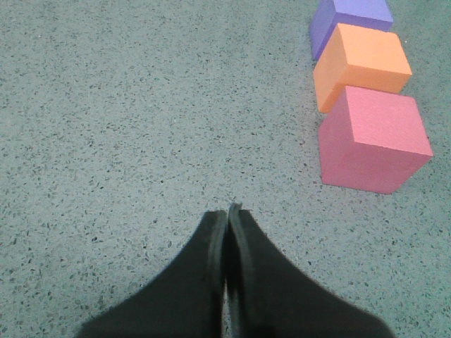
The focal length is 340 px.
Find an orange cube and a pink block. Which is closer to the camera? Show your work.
Orange cube: pixel (361, 56), depth ≈ 29.7 cm
Pink block: pixel (375, 144), depth ≈ 24.4 cm
Depths: 24.4 < 29.7
Closer to the camera: pink block
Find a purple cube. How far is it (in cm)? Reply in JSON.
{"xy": [367, 13], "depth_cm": 34.5}
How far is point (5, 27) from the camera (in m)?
0.335
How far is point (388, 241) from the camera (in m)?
0.265
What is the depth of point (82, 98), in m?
0.299
